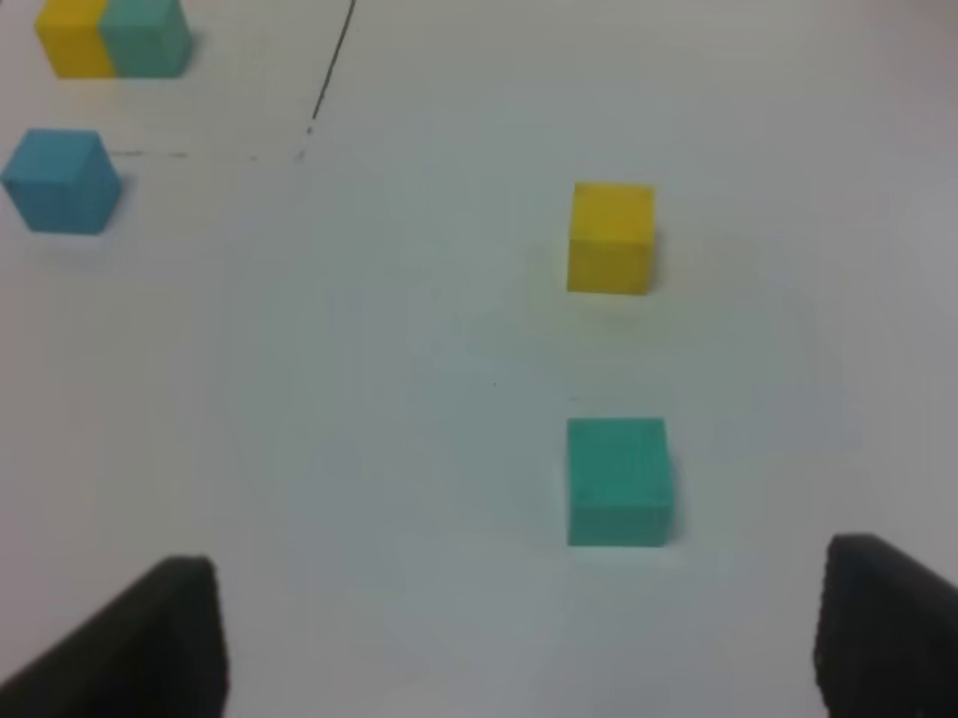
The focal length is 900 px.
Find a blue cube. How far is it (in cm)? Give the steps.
Position in the image: (60, 180)
Opposite edges: (58, 232), (62, 130)
Size in pixels = √((62 - 58)² + (232 - 130)²) = 102 px
Physical size ≈ 5.6 cm
Depth = focal length × physical size / size in pixels = 900 × 5.6 / 102 = 49.4 cm
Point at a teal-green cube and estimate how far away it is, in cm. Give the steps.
Position in the image: (617, 479)
Opposite edges: (621, 419), (621, 546)
Size in pixels = 546 - 419 = 127 px
Physical size ≈ 5.3 cm
Depth = focal length × physical size / size in pixels = 900 × 5.3 / 127 = 37.6 cm
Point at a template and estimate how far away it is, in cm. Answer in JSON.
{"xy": [113, 36], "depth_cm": 57.4}
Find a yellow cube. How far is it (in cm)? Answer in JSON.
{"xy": [612, 238], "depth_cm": 43.8}
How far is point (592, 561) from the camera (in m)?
0.374
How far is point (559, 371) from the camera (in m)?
0.436
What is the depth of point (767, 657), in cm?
34.7
